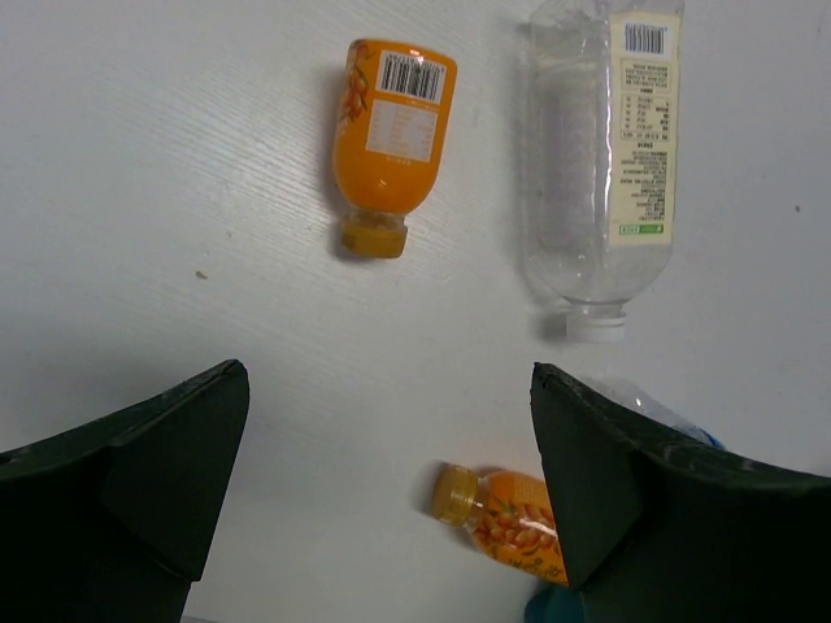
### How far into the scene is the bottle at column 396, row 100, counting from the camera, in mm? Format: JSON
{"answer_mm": 265}

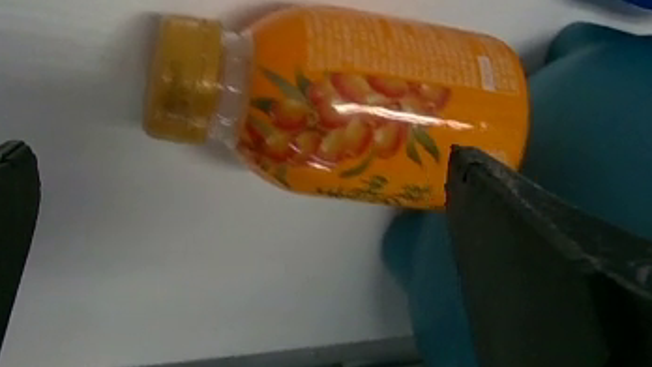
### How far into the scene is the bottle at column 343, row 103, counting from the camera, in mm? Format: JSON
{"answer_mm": 215}

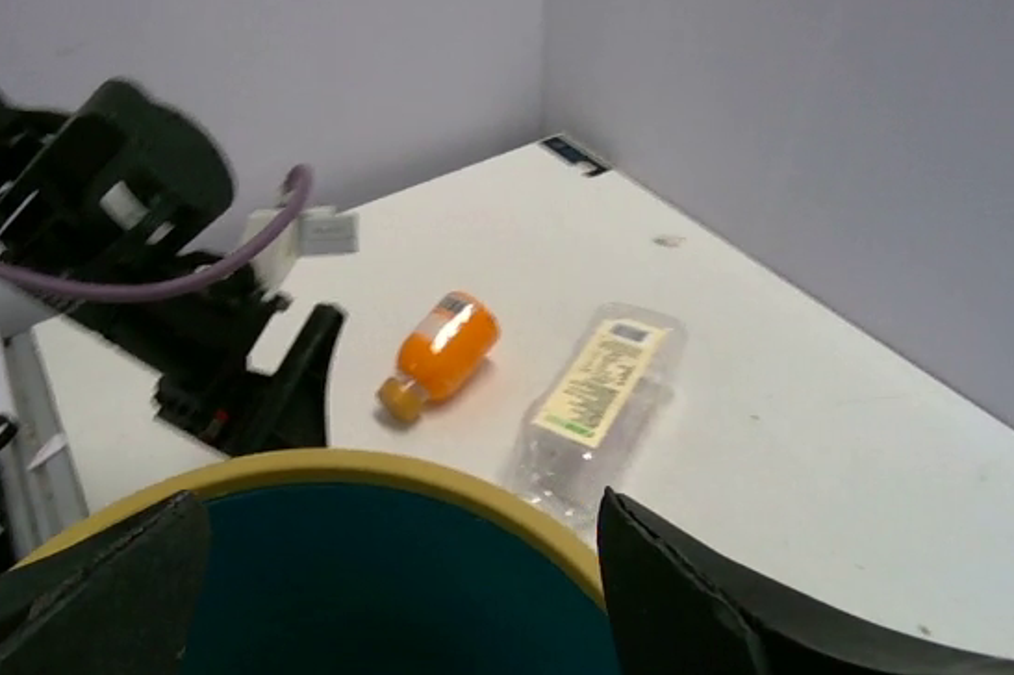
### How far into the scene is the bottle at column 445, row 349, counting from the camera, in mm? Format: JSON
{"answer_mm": 621}

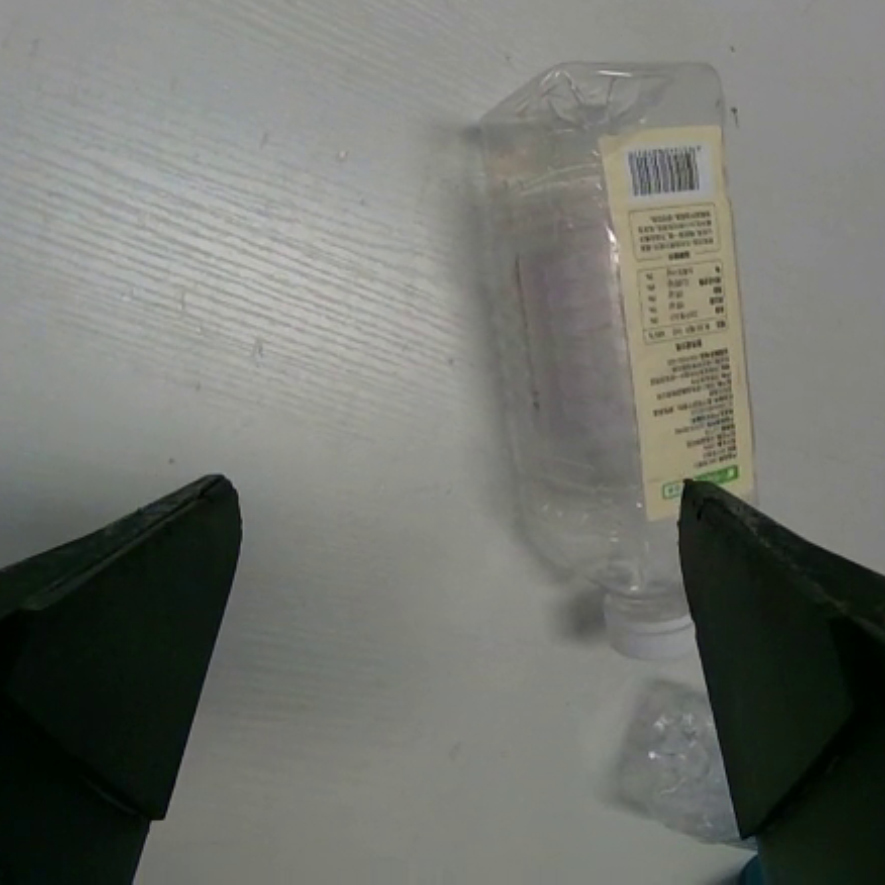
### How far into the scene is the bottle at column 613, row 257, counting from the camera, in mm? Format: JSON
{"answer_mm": 274}

